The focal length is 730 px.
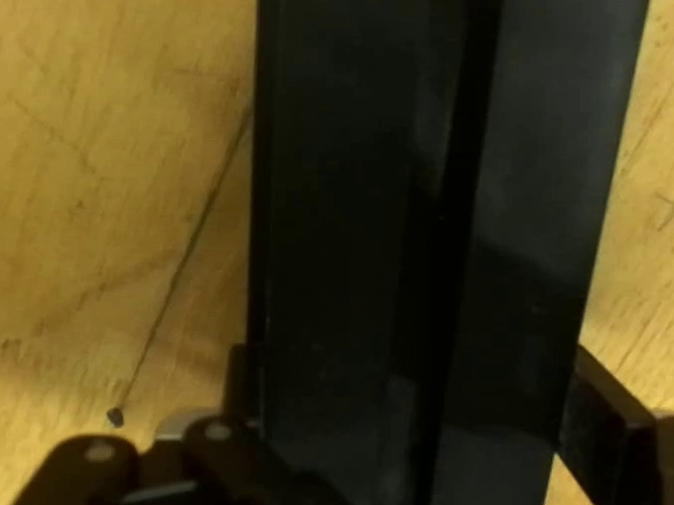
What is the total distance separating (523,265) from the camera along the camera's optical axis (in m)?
0.146

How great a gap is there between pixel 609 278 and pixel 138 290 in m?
0.127

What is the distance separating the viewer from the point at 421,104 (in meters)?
0.145

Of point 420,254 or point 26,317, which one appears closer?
point 420,254

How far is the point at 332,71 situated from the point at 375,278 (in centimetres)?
4.1

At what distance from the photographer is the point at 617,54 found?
0.135m

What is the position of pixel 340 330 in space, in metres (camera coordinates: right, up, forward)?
(0.001, -0.016, 0.148)

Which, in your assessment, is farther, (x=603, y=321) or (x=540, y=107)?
(x=603, y=321)

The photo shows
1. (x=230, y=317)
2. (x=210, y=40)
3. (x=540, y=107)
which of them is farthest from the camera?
(x=230, y=317)

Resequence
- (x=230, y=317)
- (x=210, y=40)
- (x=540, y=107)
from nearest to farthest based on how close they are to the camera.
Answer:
(x=540, y=107), (x=210, y=40), (x=230, y=317)

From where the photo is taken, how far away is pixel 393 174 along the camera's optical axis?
140 mm

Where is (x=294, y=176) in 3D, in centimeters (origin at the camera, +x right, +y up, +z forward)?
(-0.8, 1.4, 13.8)

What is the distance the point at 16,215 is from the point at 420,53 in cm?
11.1

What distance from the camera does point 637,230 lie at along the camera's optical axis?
200 millimetres

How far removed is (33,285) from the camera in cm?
18.7

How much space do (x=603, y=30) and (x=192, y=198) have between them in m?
0.101

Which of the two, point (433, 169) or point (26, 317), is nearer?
point (433, 169)

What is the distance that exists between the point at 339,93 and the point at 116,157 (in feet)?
0.238

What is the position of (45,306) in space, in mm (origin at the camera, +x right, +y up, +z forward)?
(-78, -14, 189)

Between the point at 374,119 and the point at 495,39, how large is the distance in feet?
0.082

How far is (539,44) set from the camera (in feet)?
0.440

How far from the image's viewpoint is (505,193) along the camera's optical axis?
0.464 ft

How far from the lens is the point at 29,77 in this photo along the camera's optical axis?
0.567ft
